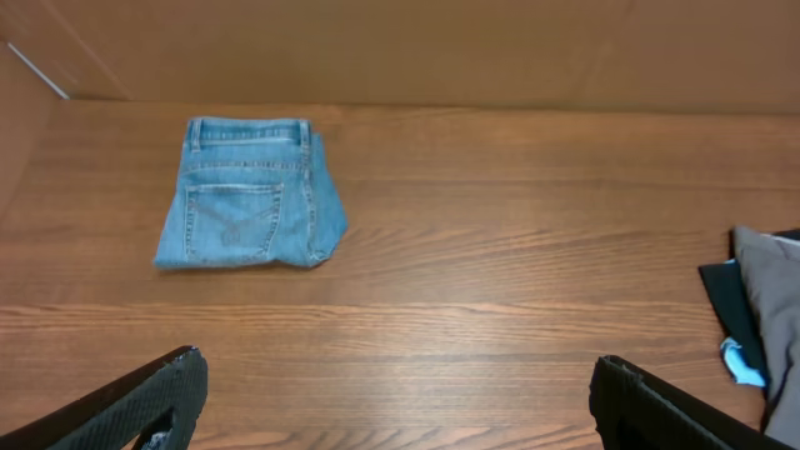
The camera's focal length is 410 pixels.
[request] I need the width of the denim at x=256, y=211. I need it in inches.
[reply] 9.2 inches
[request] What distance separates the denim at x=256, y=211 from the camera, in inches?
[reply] 23.2 inches
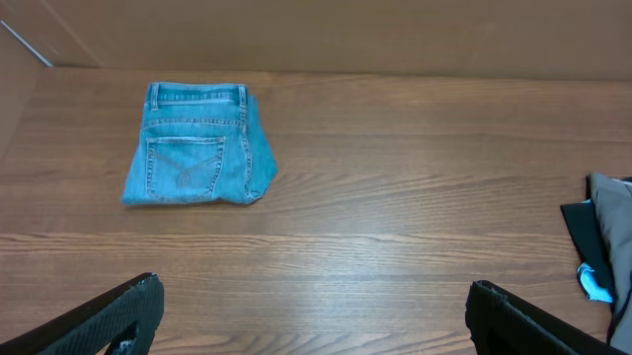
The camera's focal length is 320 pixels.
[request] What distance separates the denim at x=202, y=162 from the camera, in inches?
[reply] 22.6 inches
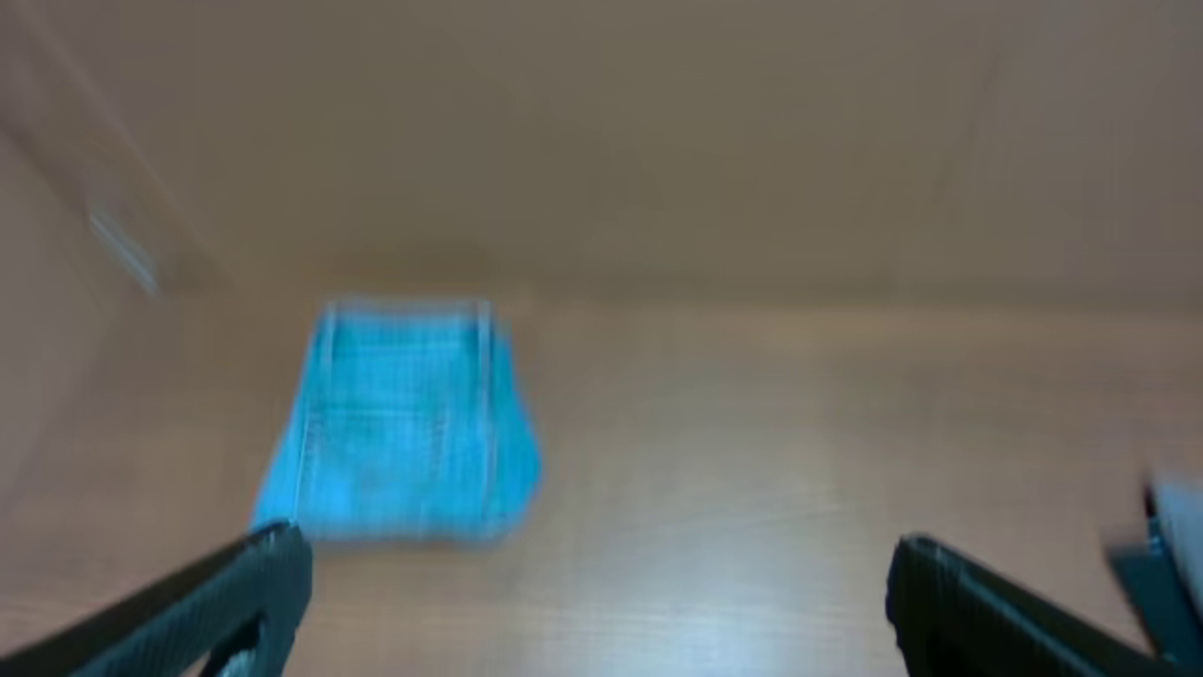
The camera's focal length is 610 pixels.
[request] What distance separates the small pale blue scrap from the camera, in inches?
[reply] 23.1 inches
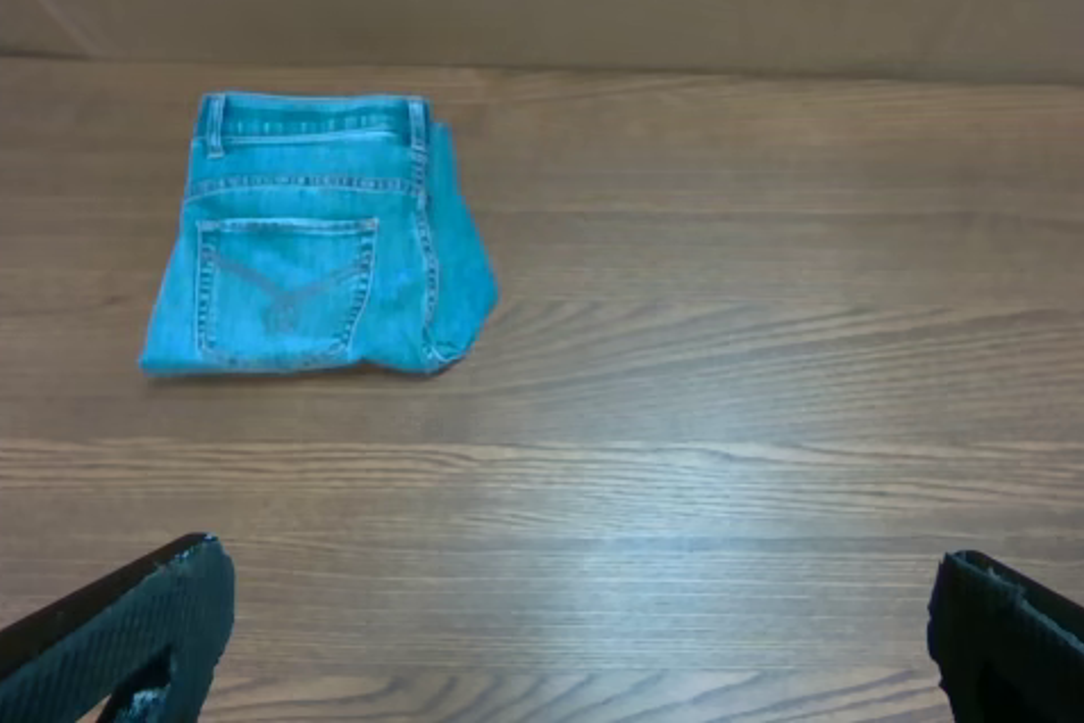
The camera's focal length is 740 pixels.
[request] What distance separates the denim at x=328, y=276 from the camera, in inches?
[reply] 22.6 inches
